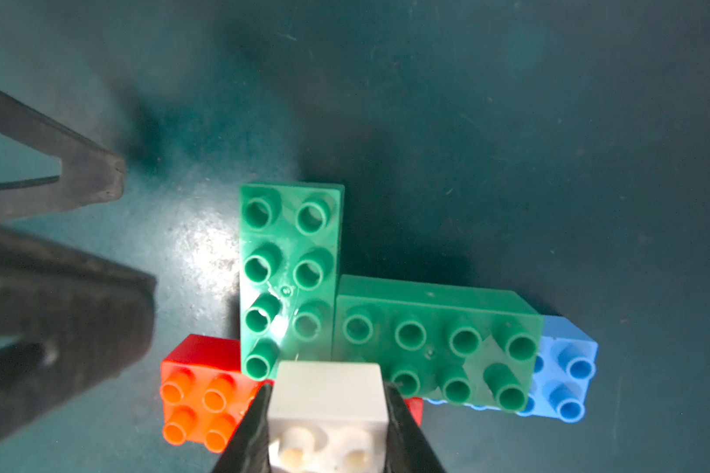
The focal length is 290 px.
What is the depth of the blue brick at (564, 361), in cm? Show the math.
True span ≈ 3.3 cm
Edge pixels: (549, 417), (574, 326)
Span in pixels = √((574 - 549)² + (417 - 326)²) = 94 px
Distance from the camera = focal length × true span / span in pixels = 290 × 3.3 / 94 = 10.2 cm
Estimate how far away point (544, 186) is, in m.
0.119
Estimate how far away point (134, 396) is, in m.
0.168
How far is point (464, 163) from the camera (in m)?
0.122
